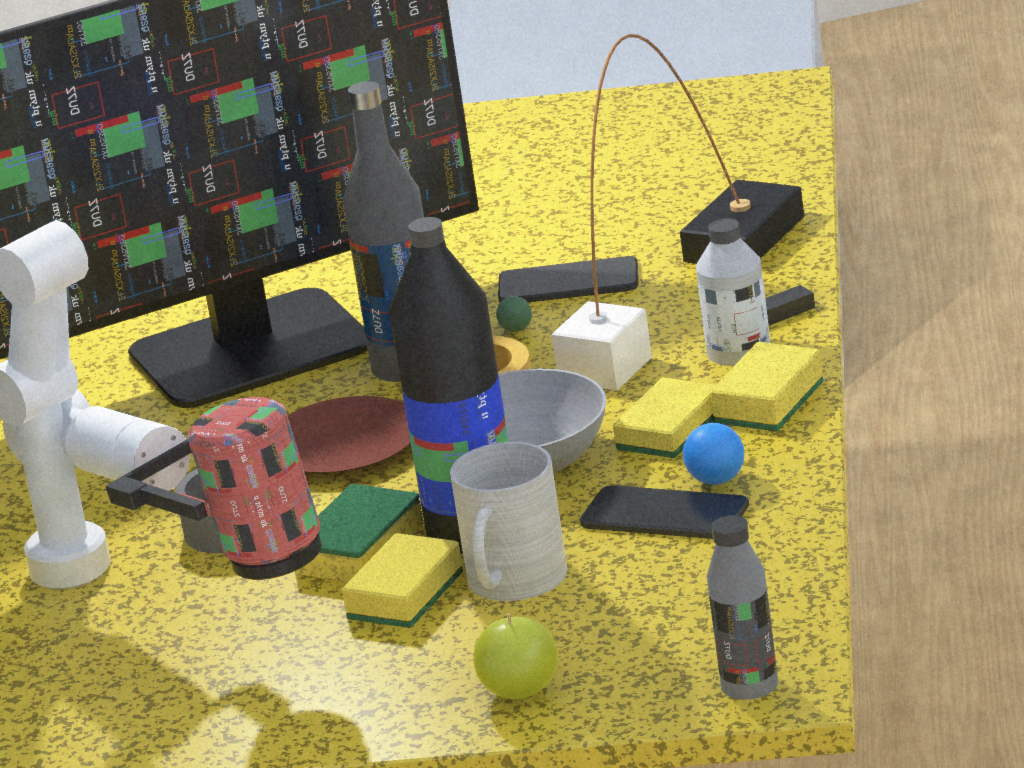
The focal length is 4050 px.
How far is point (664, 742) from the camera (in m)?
3.360
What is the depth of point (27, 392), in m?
3.629
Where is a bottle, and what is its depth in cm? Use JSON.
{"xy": [731, 295], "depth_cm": 390.8}
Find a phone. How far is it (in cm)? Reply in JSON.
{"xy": [569, 279], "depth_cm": 414.6}
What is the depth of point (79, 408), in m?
3.721
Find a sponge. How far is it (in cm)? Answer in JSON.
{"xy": [767, 386], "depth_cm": 381.7}
